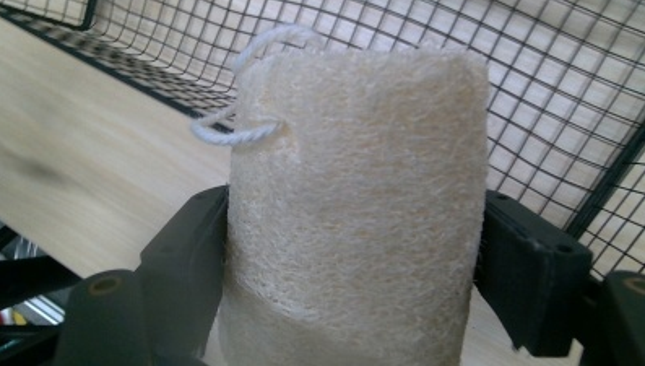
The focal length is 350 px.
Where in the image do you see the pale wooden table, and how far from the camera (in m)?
[70,163], 0.301 m

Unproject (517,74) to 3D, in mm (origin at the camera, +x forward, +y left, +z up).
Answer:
(195, -107, 59)

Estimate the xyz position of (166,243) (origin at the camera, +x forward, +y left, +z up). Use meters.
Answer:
(0.071, 0.032, -0.012)

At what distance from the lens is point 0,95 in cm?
31.7

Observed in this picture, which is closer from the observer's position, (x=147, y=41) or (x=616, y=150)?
(x=616, y=150)

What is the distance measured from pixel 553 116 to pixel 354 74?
17.8 centimetres

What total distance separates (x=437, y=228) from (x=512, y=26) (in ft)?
0.573

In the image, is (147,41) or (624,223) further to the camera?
(147,41)

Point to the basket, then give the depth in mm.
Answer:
[558, 90], 190 mm

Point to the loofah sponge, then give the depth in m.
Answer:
[356,220], 0.066 m

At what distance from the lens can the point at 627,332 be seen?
2.12 inches

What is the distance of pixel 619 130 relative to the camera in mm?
185

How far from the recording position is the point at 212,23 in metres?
0.245

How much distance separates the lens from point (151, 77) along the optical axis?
0.197 meters

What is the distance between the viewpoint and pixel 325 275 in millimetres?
69

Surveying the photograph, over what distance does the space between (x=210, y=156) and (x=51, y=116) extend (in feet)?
0.540

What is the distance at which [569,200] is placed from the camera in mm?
195

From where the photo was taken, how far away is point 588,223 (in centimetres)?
19.3

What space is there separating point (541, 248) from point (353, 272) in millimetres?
36

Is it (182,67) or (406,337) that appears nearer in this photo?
(406,337)
